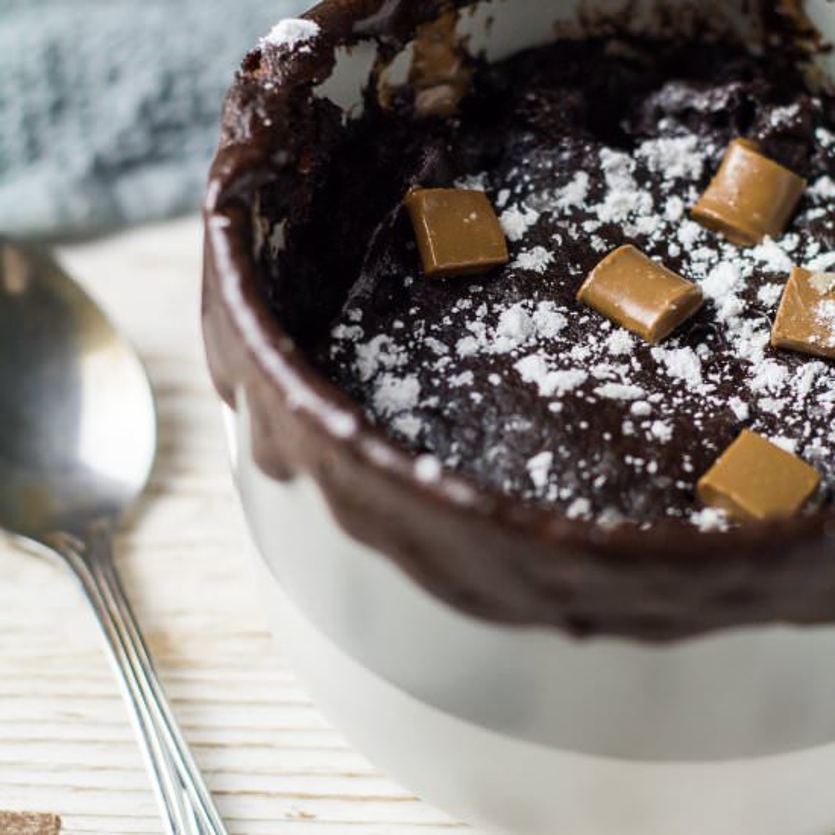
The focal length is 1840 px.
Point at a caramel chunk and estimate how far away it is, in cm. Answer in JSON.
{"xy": [639, 293], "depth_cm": 21.6}
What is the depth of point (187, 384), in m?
0.277
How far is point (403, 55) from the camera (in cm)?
23.1
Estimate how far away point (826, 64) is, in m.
0.244
